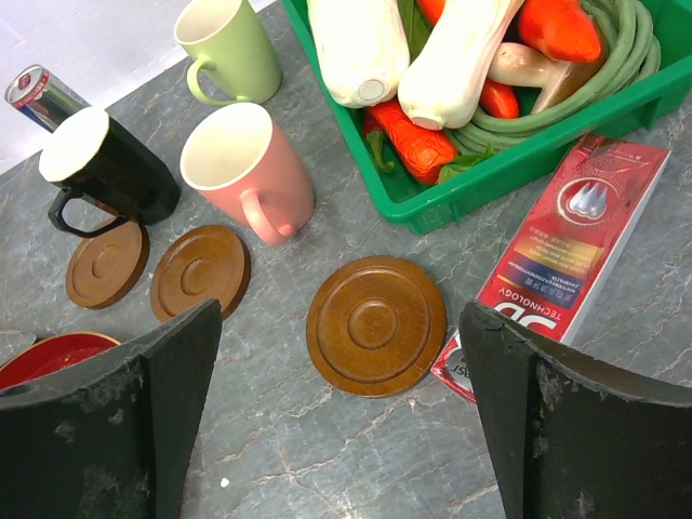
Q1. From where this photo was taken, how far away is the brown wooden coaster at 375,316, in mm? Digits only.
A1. 325

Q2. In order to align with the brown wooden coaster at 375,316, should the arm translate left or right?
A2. right

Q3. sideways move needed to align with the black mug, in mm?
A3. left: 215

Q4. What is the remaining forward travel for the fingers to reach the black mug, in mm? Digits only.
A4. 227

